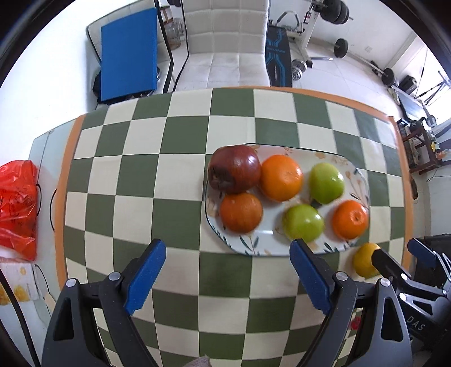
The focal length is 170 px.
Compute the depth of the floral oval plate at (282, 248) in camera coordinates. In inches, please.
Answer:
Its depth is about 9 inches.
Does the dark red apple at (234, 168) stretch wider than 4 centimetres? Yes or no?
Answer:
Yes
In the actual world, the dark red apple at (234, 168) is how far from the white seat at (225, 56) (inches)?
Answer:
Roughly 32 inches.
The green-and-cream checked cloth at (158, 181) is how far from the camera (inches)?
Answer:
Roughly 10 inches.
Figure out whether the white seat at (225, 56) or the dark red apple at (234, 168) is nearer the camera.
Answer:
The dark red apple.
